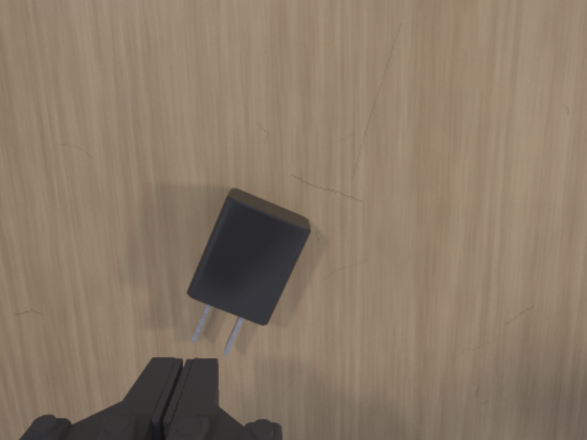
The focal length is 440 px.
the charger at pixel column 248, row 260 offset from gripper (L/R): 14 mm to the right
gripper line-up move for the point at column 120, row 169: 33 mm to the left, 48 mm up
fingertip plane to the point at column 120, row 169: 52 mm
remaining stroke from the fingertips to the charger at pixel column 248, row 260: 36 mm
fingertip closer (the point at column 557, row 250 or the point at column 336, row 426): the point at column 336, row 426
